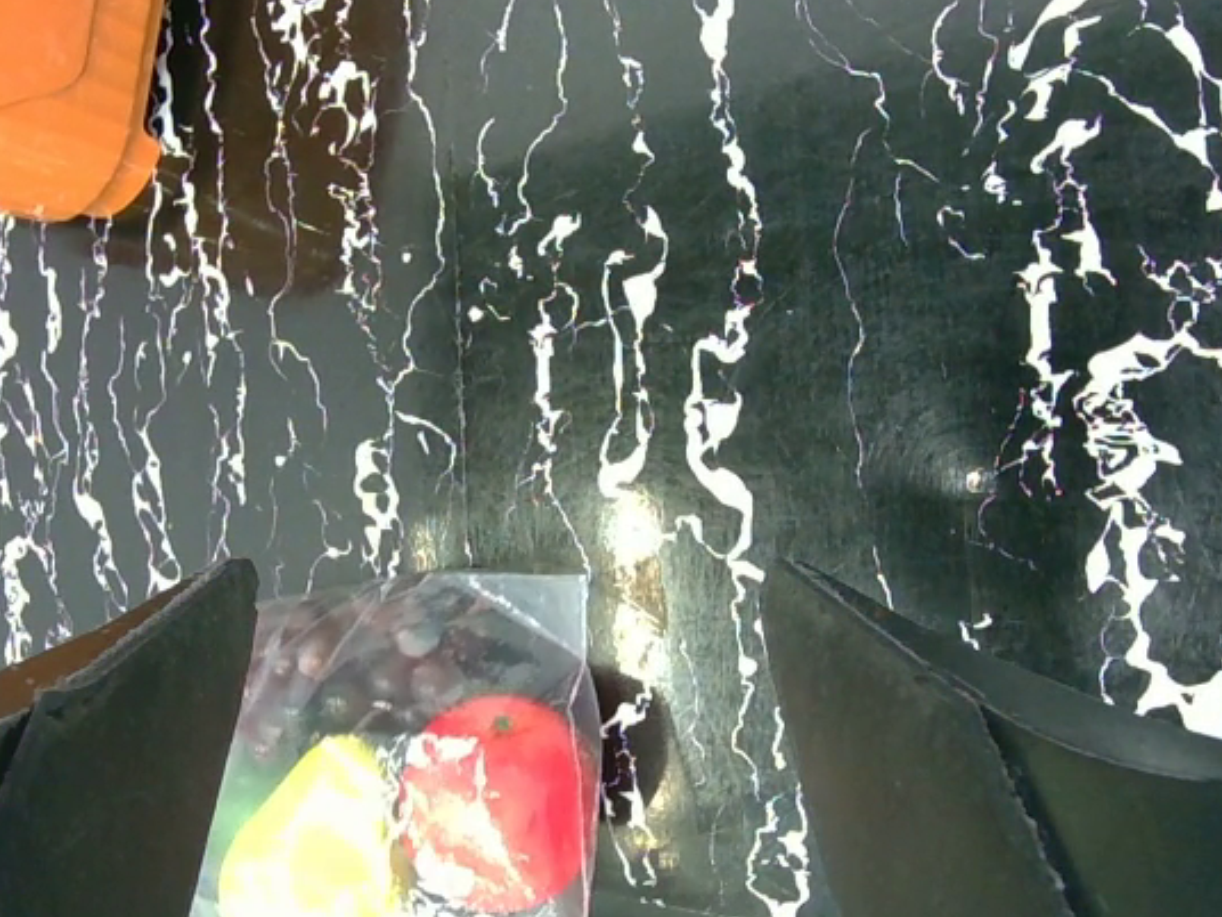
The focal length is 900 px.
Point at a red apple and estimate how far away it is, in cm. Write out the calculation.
Pixel: (500, 781)
Endpoints: (499, 696), (499, 913)
Span in pixels = 913 - 696 = 217 px
Actual span ≈ 8.0 cm
Depth = focal length × actual span / span in pixels = 900 × 8.0 / 217 = 33.2 cm
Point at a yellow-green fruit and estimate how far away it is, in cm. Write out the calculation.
Pixel: (308, 888)
Endpoints: (224, 861), (390, 861)
Span in pixels = 390 - 224 = 166 px
Actual span ≈ 6.5 cm
Depth = focal length × actual span / span in pixels = 900 × 6.5 / 166 = 35.2 cm
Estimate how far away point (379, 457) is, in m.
0.436
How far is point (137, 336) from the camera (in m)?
0.519
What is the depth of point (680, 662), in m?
0.365
